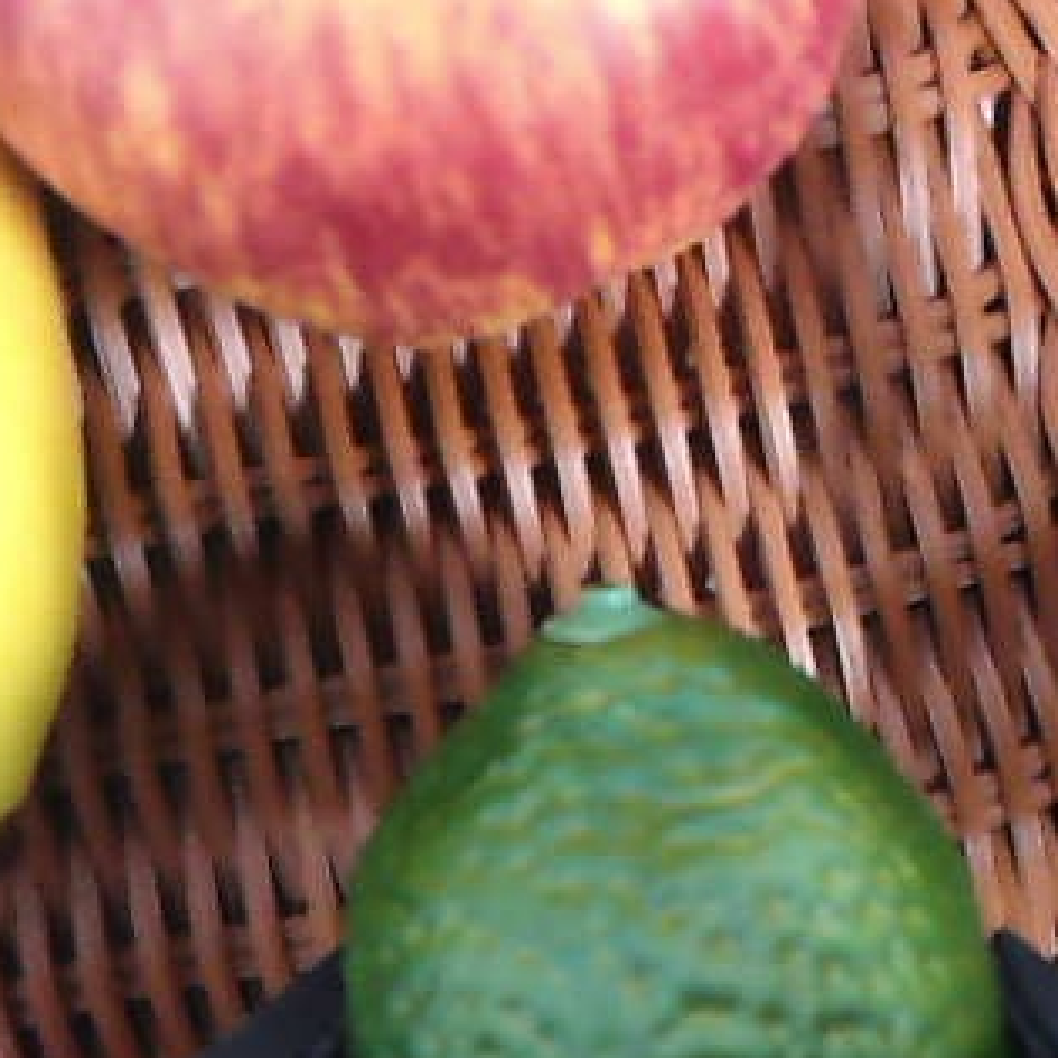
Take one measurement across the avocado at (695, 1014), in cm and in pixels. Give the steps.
Physical size: about 4.2 cm
Edge pixels: (347, 1046), (999, 988)
Size in pixels = sqrt((999 - 347)^2 + (1046 - 988)^2) = 655 px
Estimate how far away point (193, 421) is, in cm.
15.1
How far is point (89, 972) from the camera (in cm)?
15.1
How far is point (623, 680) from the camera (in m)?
0.11
